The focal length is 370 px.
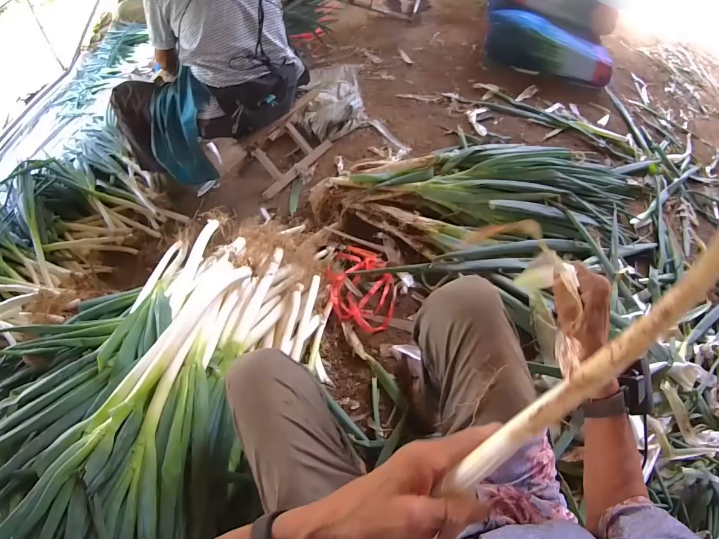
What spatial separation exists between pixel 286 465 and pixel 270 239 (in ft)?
1.922

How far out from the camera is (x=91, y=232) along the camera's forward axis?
1.083m

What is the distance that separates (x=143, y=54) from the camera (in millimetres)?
1925

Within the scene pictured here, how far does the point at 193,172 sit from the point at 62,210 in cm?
70.0

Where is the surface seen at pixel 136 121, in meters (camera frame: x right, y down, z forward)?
(-0.704, -0.460, 0.952)

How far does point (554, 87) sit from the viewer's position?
55.97 inches

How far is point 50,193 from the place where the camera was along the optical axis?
1.101m

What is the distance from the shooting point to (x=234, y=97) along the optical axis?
0.852 meters

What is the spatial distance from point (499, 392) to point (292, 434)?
10.49 inches

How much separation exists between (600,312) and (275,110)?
2.928 feet

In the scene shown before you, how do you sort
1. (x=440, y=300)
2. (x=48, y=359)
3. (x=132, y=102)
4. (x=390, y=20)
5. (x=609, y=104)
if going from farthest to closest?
1. (x=390, y=20)
2. (x=609, y=104)
3. (x=132, y=102)
4. (x=48, y=359)
5. (x=440, y=300)

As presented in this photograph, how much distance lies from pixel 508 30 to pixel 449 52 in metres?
0.347

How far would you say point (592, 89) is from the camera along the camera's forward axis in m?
1.434

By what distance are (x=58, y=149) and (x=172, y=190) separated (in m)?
1.013

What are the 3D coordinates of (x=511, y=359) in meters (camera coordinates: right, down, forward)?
(0.187, 0.112, 0.422)

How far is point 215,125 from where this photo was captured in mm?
932

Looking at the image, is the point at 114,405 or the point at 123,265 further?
the point at 123,265

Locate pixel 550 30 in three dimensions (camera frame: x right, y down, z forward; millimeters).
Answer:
(888, -1050, 1256)

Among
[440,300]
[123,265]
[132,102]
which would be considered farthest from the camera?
[123,265]

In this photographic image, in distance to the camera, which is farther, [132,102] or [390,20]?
[390,20]

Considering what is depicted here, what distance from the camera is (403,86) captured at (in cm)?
146.4

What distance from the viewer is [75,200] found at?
116.0cm

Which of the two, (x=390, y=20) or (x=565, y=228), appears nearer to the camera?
(x=565, y=228)
